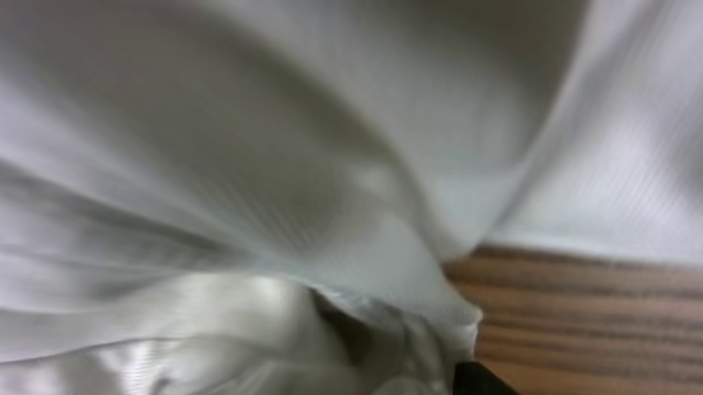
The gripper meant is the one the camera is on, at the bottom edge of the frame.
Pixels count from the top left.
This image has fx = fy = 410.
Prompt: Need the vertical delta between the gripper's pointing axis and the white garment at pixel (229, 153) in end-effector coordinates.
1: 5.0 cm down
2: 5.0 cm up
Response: 2

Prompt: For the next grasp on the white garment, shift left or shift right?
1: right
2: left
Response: 2

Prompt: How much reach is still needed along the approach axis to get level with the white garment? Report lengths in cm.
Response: 1.3 cm

